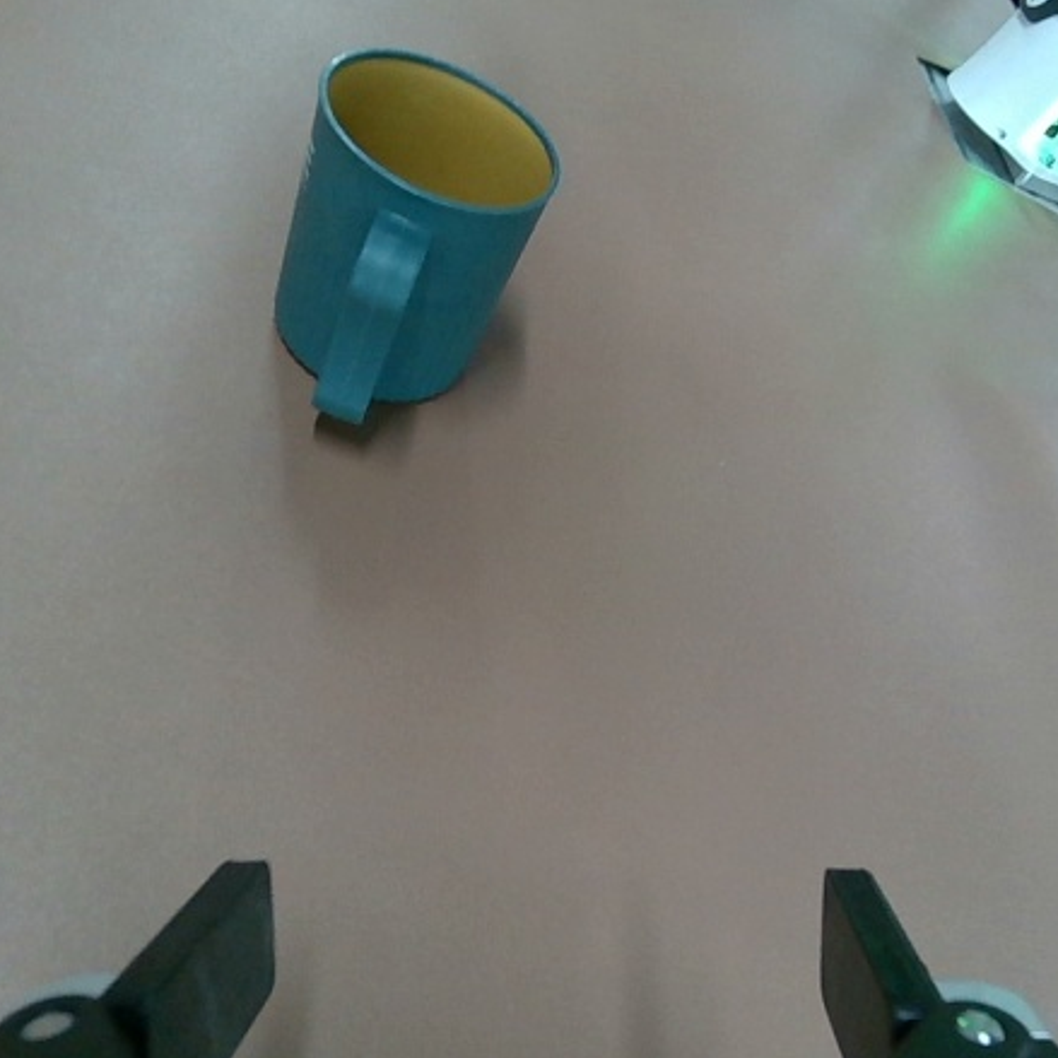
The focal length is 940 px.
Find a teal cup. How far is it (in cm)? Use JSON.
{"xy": [391, 266], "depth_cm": 27.2}
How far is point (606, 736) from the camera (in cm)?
31.1
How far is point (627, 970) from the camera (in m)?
0.269
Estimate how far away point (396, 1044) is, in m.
0.233
